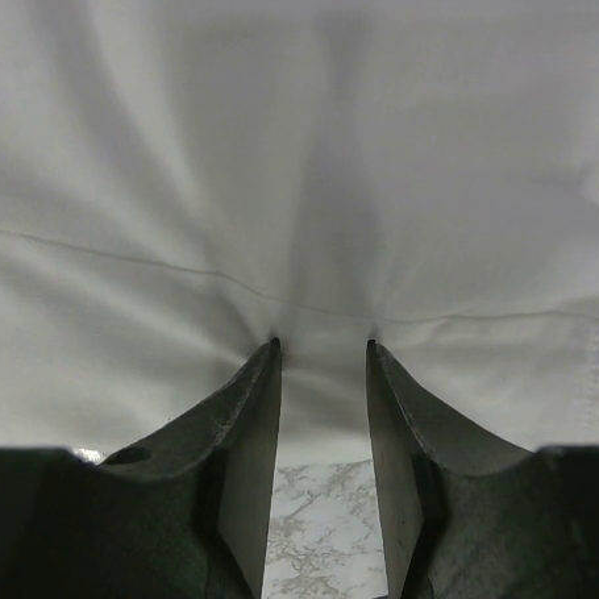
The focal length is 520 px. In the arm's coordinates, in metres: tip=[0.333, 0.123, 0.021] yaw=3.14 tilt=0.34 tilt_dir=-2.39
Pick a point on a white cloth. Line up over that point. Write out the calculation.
White cloth: pixel (175, 167)
Going straight down, the gripper lands at: (314, 333)
Offset right in the picture: about -0.031 m
Offset up in the picture: about 0.057 m
Picture right, in the arm's axes = (cos(yaw), sin(yaw)) = (cos(3.14), sin(3.14)) = (-1.000, 0.002)
Picture up, in the arm's axes = (-sin(yaw), cos(yaw)) = (-0.002, -1.000)
Move = offset right * picture right + offset up * picture up = -0.031 * (-1.000, 0.002) + 0.057 * (-0.002, -1.000) = (0.031, -0.057) m
Goal = tip + move = (0.333, 0.123) + (0.031, -0.057) = (0.364, 0.066) m
Distance to move = sqrt(0.031^2 + (-0.057)^2) = 0.065 m
Lined up to begin with (within 0.02 m)? 0.065 >= 0.02, so no
